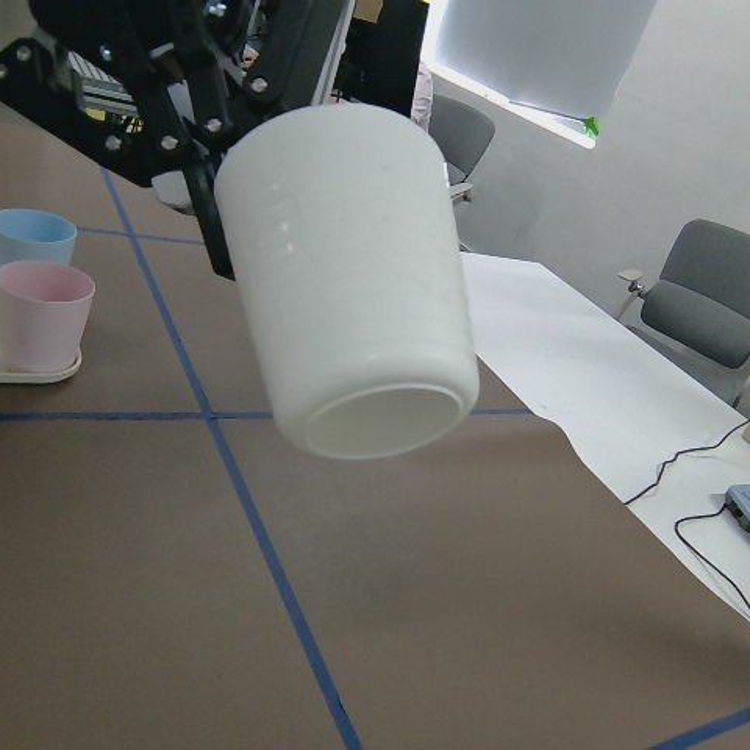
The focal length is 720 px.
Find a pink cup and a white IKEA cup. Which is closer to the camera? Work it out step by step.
Pink cup: pixel (57, 311), depth ≈ 59.2 cm
White IKEA cup: pixel (333, 202), depth ≈ 20.0 cm
Depths: 20.0 < 59.2
Closer: white IKEA cup
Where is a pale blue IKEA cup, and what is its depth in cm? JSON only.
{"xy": [21, 233], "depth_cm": 71.0}
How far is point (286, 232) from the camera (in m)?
0.20
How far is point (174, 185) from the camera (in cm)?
25.0
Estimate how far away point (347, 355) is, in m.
0.19
